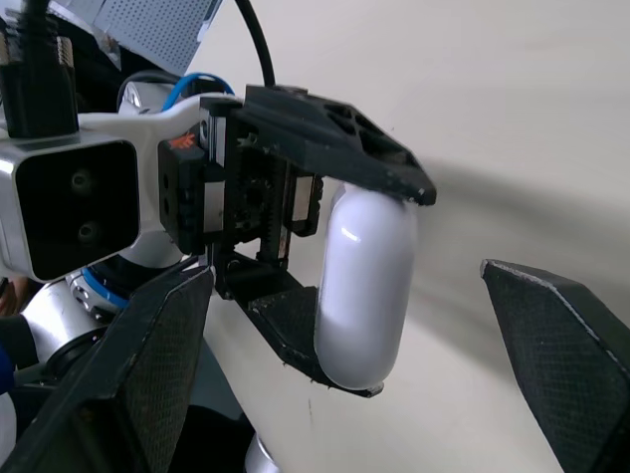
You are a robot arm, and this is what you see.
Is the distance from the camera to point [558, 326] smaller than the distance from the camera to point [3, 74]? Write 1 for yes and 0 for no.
1
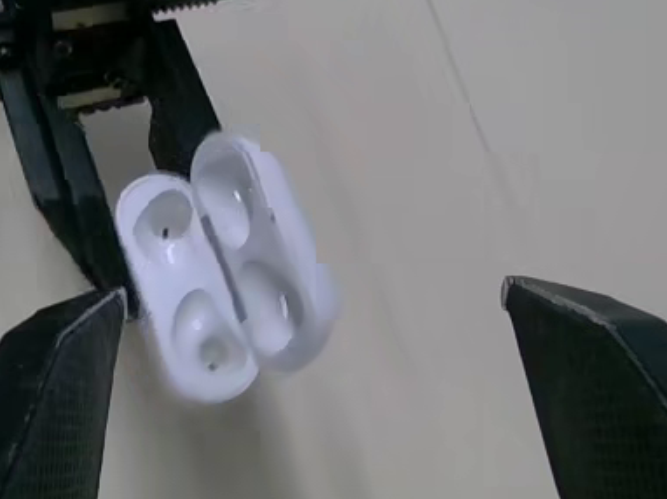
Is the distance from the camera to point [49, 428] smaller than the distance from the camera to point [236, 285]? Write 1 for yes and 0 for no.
1
